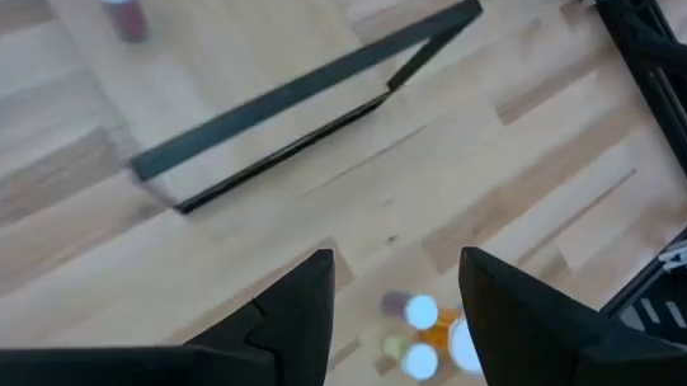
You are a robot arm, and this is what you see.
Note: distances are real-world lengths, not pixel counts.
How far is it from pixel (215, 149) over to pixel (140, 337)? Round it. 16 cm
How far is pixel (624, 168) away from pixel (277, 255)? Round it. 42 cm
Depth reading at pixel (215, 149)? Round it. 31 cm
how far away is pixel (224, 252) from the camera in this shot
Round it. 35 cm
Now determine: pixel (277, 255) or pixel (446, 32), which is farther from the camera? pixel (277, 255)
